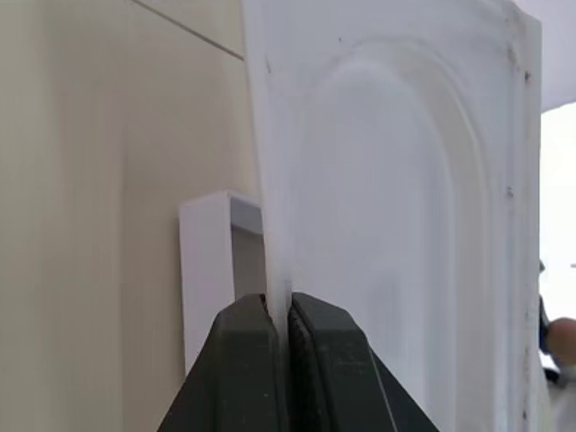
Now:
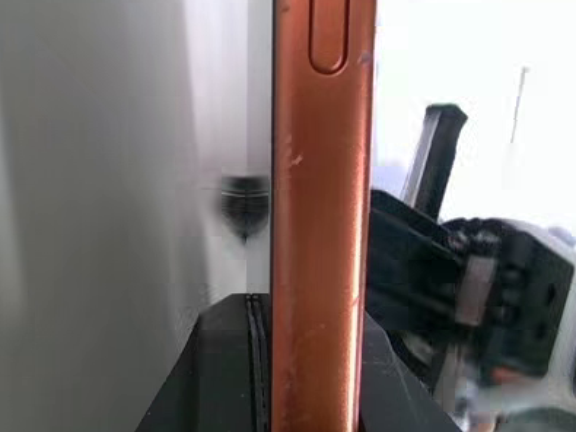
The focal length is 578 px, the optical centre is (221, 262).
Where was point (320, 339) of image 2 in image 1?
moved
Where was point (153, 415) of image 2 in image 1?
on the gripper
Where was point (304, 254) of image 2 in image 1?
out of view
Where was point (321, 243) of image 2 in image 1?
out of view
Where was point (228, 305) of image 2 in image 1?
on the gripper
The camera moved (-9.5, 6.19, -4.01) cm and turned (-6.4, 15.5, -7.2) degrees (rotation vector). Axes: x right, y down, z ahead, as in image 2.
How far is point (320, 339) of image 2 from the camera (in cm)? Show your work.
Same point in image 1: it moved, so can't triangulate
Estimated depth ≈ 6.0 cm
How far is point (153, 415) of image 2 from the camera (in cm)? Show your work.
Same point in image 1: it moves with the camera, so can't triangulate
Estimated depth ≈ 6.9 cm
